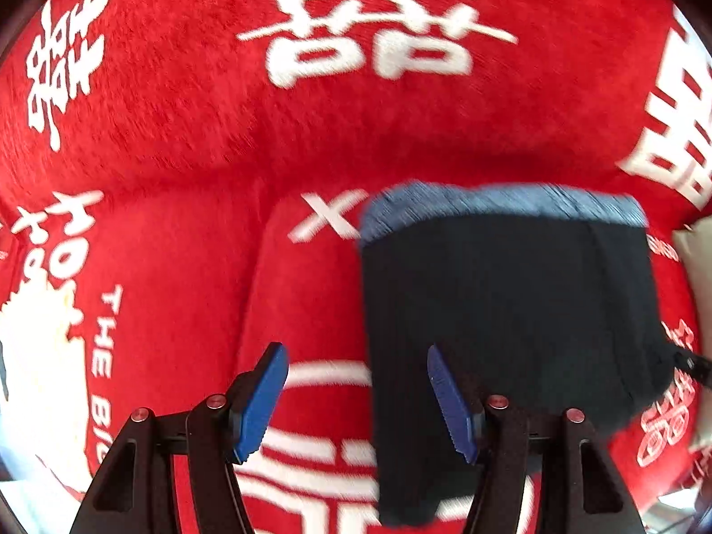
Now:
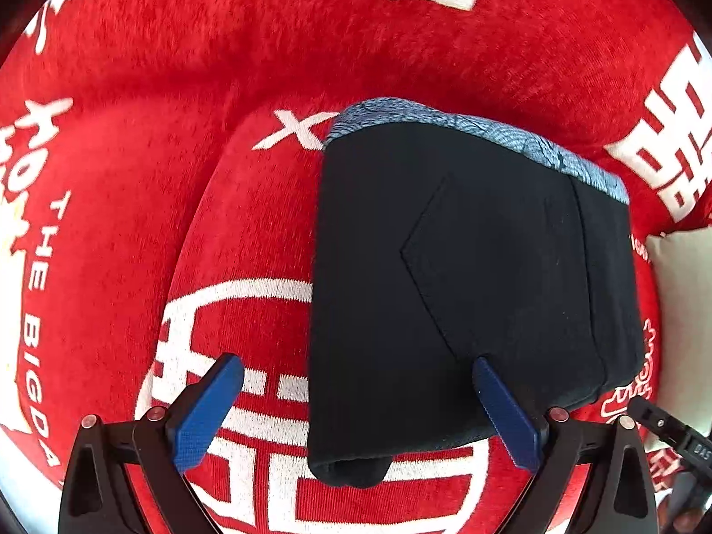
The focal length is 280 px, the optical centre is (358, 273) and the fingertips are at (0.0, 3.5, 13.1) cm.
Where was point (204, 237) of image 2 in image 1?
[260, 327]
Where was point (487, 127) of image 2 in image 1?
[504, 200]
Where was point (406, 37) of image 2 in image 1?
[412, 113]
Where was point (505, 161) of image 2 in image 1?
[525, 227]
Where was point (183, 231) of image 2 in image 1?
[239, 323]
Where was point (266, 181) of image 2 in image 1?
[309, 271]
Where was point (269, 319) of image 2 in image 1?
[333, 401]
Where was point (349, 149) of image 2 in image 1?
[384, 252]
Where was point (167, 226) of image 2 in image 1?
[224, 320]
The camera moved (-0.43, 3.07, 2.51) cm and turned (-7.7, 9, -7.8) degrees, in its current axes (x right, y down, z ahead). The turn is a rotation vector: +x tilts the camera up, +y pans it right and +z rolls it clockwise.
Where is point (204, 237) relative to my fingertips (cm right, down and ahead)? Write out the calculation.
Match in image 1: (260, 327)
Lens distortion: too large to triangulate
Estimated depth ≈ 19.1 cm
Right of the camera ≈ -11.8 cm
Down from the camera ≈ -2.8 cm
From the fingertips = (right, down, depth) − fingertips = (-11.8, -2.8, 19.1) − (0.0, 3.5, 13.1) = (-11.8, -6.3, 6.0) cm
Would the fingertips close on that exact spot? no
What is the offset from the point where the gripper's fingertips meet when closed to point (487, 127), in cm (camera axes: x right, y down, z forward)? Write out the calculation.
Match in image 1: (504, 200)
Lens distortion: too large to triangulate
Estimated depth ≈ 14.3 cm
Right of the camera ≈ 8.1 cm
Down from the camera ≈ -9.1 cm
From the fingertips = (right, down, depth) − fingertips = (8.1, -9.1, 14.3) − (0.0, 3.5, 13.1) = (8.1, -12.6, 1.2) cm
Would the fingertips close on that exact spot? no
